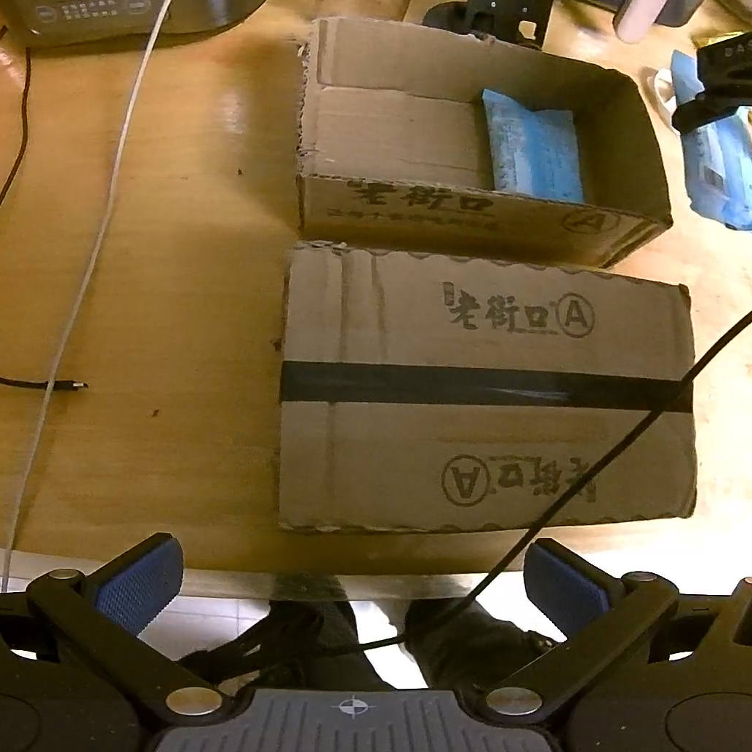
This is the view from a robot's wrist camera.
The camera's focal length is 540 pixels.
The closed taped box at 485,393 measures 12.8 cm across.
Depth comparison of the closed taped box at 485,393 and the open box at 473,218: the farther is the open box.
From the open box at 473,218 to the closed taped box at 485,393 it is 11.6 cm.
